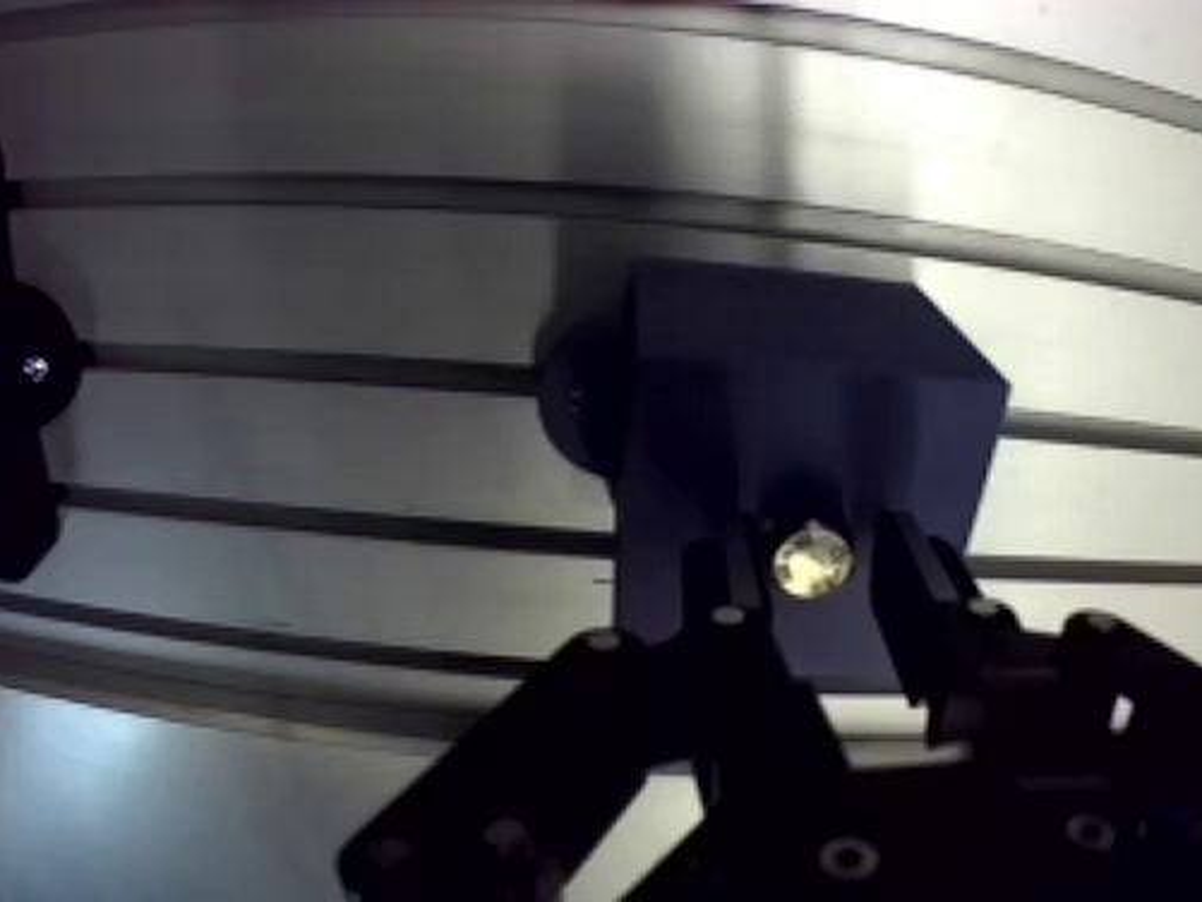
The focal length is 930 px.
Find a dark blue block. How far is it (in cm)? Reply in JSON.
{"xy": [819, 399], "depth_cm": 16.9}
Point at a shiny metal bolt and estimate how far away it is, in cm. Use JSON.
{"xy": [814, 560], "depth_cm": 17.7}
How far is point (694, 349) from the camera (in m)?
0.170
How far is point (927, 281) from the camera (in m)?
0.234
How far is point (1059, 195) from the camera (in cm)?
22.2
